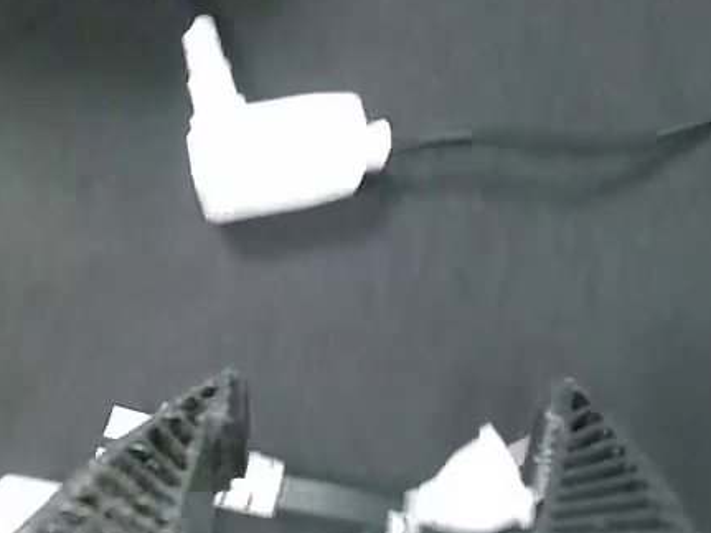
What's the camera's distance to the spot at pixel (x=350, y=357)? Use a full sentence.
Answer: From where the picture was taken, the spot at pixel (x=350, y=357) is about 8.8 in away.
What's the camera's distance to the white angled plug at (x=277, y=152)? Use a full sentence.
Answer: From where the picture was taken, the white angled plug at (x=277, y=152) is about 8.4 in away.
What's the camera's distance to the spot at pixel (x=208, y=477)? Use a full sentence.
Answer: From where the picture was taken, the spot at pixel (x=208, y=477) is about 4.4 in away.
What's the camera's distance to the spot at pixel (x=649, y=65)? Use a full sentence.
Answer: From where the picture was taken, the spot at pixel (x=649, y=65) is about 10.2 in away.
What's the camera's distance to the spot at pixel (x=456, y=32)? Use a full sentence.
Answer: From where the picture was taken, the spot at pixel (x=456, y=32) is about 10.2 in away.
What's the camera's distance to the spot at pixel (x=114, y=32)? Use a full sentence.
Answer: From where the picture was taken, the spot at pixel (x=114, y=32) is about 9.9 in away.
